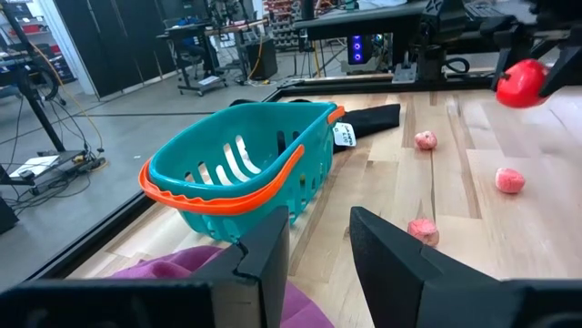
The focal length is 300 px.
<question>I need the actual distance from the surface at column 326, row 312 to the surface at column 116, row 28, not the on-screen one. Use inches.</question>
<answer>229.1 in</answer>
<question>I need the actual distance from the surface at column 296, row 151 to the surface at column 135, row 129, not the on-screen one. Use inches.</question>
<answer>152.3 in</answer>
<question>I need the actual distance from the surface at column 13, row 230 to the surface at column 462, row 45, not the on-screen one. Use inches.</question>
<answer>119.5 in</answer>
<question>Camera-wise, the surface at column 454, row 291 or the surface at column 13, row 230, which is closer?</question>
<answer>The surface at column 454, row 291</answer>
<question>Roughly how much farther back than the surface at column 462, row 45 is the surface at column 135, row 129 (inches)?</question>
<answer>105.0 in</answer>
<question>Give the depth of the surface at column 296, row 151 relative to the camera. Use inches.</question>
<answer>10.8 in</answer>
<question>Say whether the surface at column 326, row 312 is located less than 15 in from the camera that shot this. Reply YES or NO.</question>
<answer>YES</answer>
